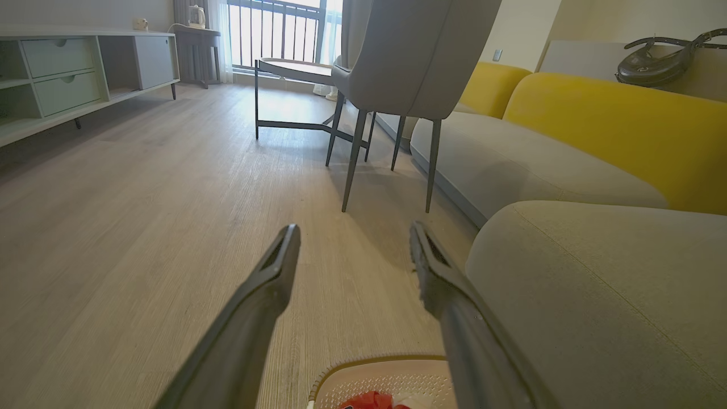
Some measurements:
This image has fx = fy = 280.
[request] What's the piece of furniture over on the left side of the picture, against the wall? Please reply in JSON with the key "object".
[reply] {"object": "low cabinet with drawers"}
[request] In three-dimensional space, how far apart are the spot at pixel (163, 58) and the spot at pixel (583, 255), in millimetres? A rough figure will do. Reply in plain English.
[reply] 2875 mm
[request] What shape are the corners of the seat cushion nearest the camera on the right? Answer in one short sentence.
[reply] They are rounded.
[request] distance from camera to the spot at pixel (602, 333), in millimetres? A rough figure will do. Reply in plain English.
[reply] The camera is 414 mm from the spot at pixel (602, 333).
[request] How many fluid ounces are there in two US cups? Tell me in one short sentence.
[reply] Two US cups hold 16 US fluid ounces.
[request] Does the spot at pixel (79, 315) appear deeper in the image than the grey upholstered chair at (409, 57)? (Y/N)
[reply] N
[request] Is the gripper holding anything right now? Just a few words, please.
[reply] No, nothing
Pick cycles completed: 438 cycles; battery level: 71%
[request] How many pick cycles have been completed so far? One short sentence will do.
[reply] So far, 438 pick cycles have been completed.
